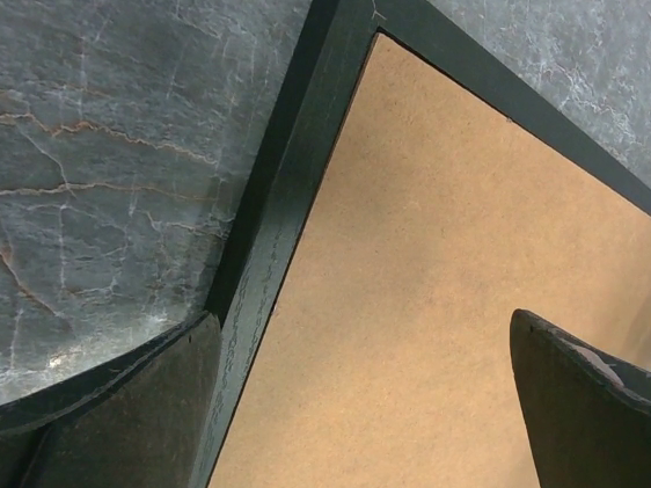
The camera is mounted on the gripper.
From the lens, the plain tan backing board located at 465,230 is about 0.217 m away.
The left/right displacement of the plain tan backing board located at 465,230 relative to the tool tip is 0.044 m to the right.
